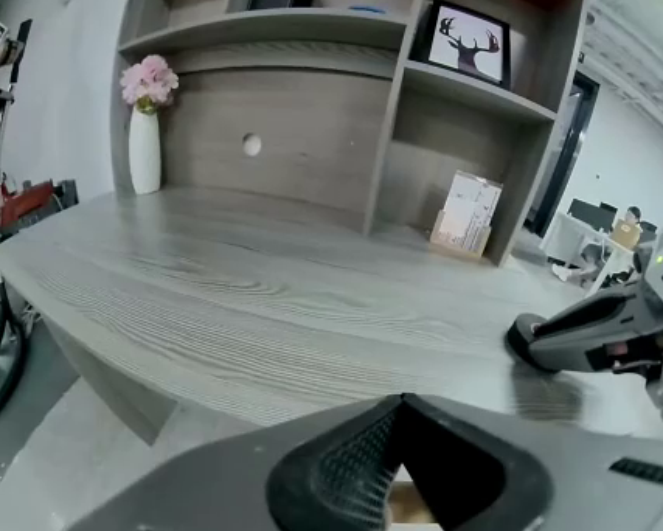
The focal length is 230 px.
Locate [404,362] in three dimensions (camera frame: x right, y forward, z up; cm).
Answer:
(5.4, 16.6, -7.6)

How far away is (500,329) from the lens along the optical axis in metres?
0.202

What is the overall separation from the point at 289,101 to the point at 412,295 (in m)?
0.461

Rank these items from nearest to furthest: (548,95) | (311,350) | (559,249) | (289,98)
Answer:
(311,350)
(548,95)
(289,98)
(559,249)

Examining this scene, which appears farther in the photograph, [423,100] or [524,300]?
[423,100]

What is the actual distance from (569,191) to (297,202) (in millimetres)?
3600

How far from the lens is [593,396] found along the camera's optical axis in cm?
11.4

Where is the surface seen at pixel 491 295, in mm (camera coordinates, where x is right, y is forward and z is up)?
(210, 262, -39)

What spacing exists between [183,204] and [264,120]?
0.236 m

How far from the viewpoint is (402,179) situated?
0.452m

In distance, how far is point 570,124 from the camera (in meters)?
1.866

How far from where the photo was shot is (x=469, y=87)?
0.258m

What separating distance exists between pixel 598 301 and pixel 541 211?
142.39 inches

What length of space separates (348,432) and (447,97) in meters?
0.488

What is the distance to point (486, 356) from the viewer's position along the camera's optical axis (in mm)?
170

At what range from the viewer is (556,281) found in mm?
1880

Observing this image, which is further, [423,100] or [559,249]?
[559,249]

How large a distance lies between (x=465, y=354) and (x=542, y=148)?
35.2cm

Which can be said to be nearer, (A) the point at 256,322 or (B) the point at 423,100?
(A) the point at 256,322

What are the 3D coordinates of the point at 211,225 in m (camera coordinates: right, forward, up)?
(-0.188, 0.368, 0.062)

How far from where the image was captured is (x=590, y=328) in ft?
0.328

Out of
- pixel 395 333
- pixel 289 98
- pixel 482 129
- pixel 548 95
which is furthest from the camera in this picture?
pixel 289 98

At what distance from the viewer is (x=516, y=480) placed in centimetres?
3.1
